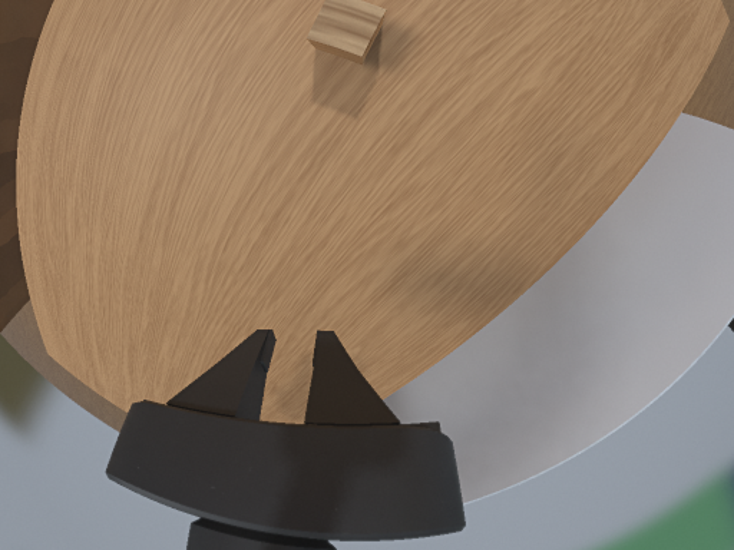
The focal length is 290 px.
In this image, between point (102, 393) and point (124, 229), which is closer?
point (124, 229)

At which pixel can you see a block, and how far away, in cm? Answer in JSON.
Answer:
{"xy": [346, 27], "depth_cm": 11.7}

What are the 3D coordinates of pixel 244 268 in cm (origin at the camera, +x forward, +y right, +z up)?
(24.2, -11.0, 0.6)

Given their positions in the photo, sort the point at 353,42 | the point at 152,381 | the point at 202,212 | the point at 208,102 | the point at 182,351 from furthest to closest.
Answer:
the point at 152,381 → the point at 182,351 → the point at 202,212 → the point at 208,102 → the point at 353,42

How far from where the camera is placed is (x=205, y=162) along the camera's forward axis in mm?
188

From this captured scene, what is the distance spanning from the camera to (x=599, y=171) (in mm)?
189

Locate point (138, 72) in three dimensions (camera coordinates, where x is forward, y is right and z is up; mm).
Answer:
(137, -184, 163)

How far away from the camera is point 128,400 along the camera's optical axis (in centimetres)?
41.3

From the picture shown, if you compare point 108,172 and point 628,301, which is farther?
point 628,301

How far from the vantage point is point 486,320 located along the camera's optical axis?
28.2cm

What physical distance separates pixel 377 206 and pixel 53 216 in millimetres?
393

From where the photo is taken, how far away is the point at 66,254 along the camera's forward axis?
223 mm

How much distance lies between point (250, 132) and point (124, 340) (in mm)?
357

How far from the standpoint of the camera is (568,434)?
1.019 ft

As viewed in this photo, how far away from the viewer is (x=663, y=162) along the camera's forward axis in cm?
32.5

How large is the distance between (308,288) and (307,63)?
185mm

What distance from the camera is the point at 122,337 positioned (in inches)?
11.87

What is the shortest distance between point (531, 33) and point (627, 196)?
1.579ft
